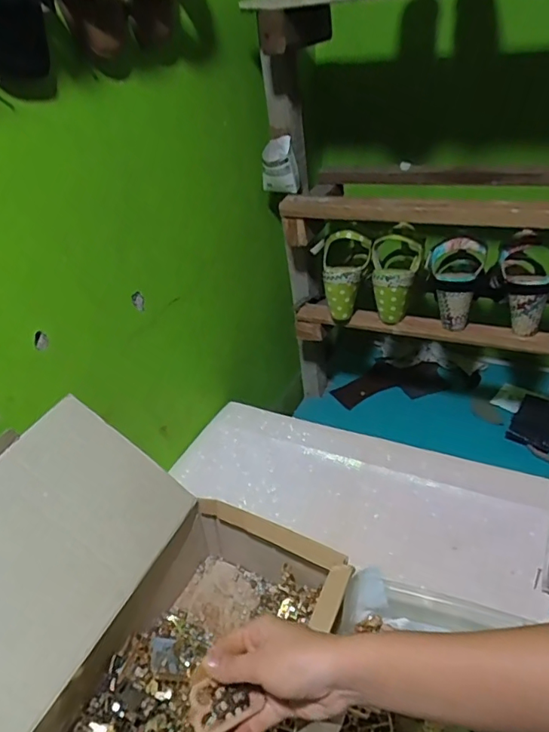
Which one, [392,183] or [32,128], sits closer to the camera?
[32,128]

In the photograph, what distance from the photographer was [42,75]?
19.52 inches

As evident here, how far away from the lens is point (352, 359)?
1215 mm

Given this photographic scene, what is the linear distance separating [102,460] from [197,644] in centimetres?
22.5

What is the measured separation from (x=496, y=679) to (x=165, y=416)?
533 millimetres

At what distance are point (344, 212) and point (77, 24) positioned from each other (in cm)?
42.7

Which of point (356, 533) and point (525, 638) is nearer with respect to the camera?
point (525, 638)

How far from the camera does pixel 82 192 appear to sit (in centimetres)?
58.2

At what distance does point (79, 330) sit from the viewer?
1.999 ft

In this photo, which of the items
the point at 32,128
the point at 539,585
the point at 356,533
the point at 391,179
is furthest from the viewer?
the point at 391,179

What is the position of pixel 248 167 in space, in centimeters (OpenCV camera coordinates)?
(-4.4, -33.2, 88.2)

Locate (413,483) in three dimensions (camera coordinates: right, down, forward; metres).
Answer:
(0.191, 0.161, 0.721)

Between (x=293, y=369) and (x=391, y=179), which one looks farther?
(x=293, y=369)

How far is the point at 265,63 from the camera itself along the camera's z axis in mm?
788

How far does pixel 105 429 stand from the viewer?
0.593 meters

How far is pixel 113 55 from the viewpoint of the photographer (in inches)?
22.14

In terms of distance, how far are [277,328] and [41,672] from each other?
0.702 m

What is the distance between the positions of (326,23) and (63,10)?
488 millimetres

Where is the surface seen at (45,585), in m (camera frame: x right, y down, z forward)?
(-0.219, 0.209, 0.502)

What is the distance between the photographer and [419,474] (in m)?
0.728

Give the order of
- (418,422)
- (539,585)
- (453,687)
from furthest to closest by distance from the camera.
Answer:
(418,422), (539,585), (453,687)

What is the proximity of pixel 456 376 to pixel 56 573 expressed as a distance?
0.903 meters

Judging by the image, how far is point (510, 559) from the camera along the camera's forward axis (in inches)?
24.46
